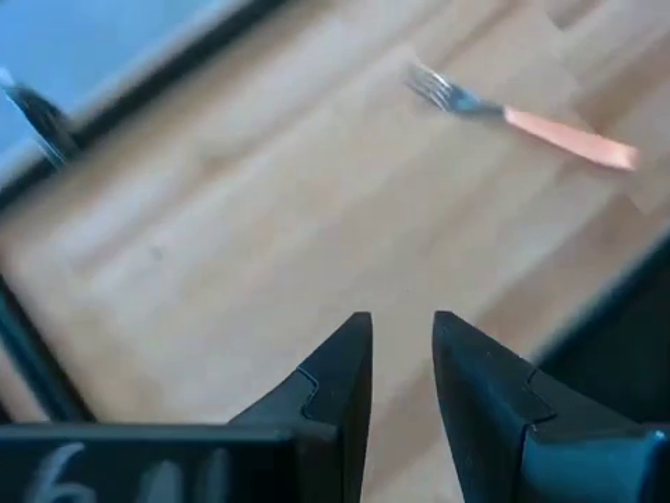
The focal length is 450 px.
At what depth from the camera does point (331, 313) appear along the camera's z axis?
1.216 feet

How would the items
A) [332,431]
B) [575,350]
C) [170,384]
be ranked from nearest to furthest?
[332,431]
[575,350]
[170,384]

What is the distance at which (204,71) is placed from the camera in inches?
16.60

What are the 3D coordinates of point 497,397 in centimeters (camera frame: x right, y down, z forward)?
(2.4, 2.2, 6.6)

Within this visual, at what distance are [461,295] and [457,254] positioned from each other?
0.03 m

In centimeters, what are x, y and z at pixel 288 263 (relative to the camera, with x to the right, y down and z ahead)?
(-3.8, 1.0, 38.2)

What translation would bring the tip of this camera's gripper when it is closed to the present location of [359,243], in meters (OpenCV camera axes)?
(0.003, -0.026, 0.270)

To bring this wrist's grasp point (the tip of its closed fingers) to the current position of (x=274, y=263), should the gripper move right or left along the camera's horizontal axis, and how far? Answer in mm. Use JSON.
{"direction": "left", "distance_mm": 68}

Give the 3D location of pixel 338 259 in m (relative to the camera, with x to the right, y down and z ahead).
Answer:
(0.004, 0.006, 0.378)

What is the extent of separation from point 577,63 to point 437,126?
0.14 meters

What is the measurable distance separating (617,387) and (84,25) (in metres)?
0.58

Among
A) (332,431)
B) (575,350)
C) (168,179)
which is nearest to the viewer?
(332,431)

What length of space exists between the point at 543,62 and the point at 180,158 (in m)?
0.33

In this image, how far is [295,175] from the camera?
395 mm

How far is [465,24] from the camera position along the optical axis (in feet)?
1.32

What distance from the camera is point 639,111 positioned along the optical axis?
37.1 cm

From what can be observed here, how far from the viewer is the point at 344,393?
0.218 feet

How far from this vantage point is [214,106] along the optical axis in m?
0.41

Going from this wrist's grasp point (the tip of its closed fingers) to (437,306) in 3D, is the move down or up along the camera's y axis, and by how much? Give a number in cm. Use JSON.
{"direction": "down", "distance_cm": 2.5}

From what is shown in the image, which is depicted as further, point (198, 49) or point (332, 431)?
point (198, 49)

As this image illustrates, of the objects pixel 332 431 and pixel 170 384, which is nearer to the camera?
pixel 332 431

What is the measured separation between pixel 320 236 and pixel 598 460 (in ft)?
1.13

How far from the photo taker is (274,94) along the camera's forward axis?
0.41 m

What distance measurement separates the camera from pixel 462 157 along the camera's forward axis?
381 millimetres

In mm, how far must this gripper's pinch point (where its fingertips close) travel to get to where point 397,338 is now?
259

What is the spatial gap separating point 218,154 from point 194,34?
113 mm

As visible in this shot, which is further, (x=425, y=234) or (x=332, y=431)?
(x=425, y=234)
